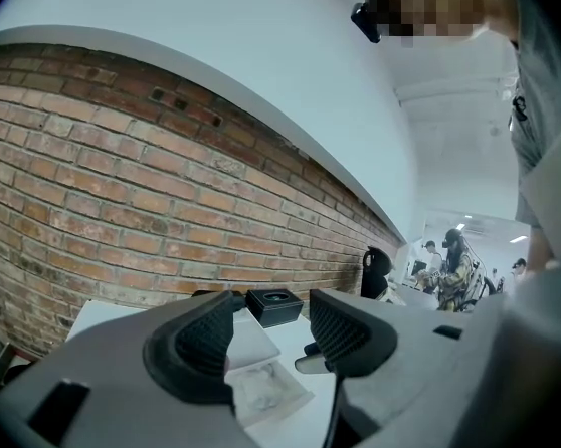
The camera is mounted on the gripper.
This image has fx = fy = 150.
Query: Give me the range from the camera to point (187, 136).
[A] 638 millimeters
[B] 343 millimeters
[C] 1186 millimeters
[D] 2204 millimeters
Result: [B]
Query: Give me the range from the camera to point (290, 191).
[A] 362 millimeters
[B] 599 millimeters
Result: [B]
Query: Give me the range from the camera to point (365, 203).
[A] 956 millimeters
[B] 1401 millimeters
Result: [A]
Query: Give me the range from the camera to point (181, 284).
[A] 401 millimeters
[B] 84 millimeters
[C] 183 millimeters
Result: [A]
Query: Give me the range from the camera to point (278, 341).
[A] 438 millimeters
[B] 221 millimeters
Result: [A]
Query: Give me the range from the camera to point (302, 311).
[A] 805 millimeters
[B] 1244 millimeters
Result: [A]
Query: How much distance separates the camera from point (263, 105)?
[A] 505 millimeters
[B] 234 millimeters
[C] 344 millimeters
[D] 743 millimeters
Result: [C]
